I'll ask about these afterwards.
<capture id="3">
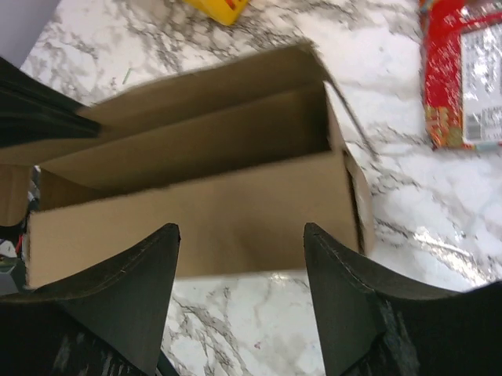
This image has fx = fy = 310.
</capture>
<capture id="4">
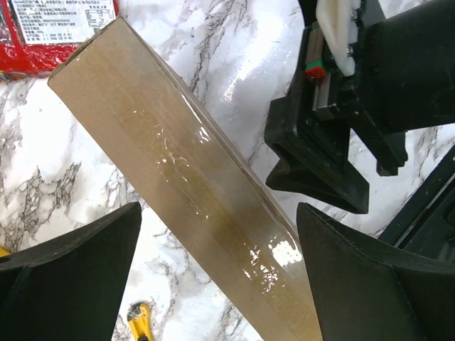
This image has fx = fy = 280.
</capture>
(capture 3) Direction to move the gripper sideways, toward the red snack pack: right.
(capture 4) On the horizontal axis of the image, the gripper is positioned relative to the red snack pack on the right.
